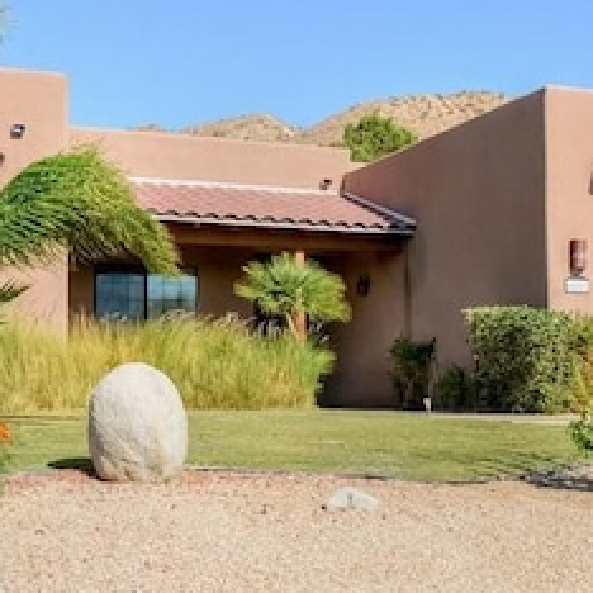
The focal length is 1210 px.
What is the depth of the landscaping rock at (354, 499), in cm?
753.9
